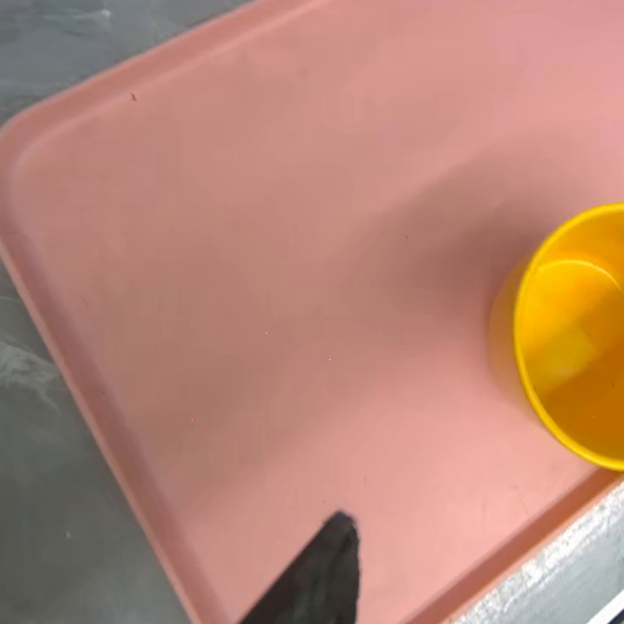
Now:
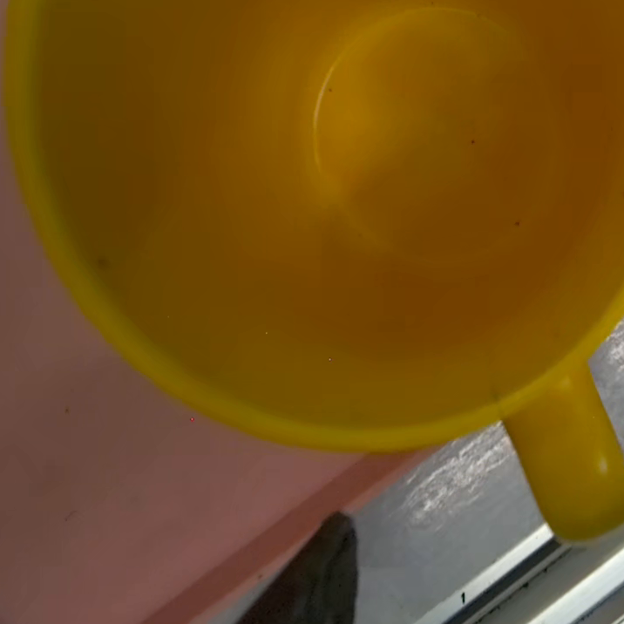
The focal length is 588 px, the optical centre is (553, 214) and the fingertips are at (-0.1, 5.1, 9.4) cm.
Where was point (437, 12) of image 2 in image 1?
[579, 263]
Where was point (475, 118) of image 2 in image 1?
[594, 320]
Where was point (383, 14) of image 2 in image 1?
[552, 260]
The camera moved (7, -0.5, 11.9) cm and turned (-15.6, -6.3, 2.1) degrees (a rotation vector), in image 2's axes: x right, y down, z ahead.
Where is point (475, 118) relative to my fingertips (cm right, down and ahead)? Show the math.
In image 1: (594, 320)
Lens distortion: small
Corrected for the turn = (594, 320) rotated by (15.6, 6.3, -2.1) degrees = (660, 156)
Parallax in x = 660 - 475 = 185 px
Pixels from centre = 660 - 553 = 107 px
Depth = (focal length * move right - pixels from centre * move ahead) / parallax = (588 * 7 - 107 * 11.9) / 185 = (4116 - 1273.3) / 185 = 2842.7 / 185 = 15.4 cm
Right of the camera: about -2.0 cm
Down from the camera: about -2.3 cm
Offset = (right, down, depth) - fingertips = (-2.0, -2.3, 15.4) - (-0.1, 5.1, 9.4) = (-1.9, -7.4, 6.0) cm
Would closing now pinch that exact spot? no
